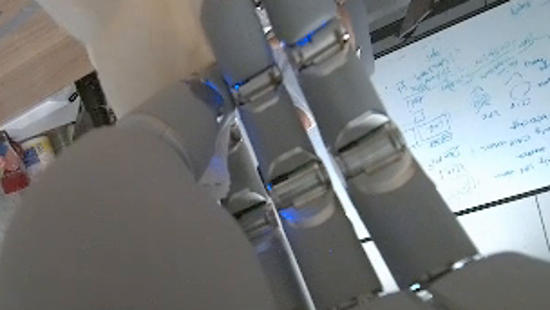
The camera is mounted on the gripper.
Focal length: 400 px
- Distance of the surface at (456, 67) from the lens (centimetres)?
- 206.8 cm
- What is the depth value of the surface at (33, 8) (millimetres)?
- 399 mm
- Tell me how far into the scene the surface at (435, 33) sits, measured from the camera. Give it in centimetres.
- 207.0 cm
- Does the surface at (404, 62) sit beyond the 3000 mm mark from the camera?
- Nope
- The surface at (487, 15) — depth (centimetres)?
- 204.6 cm
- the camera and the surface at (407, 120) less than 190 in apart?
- Yep
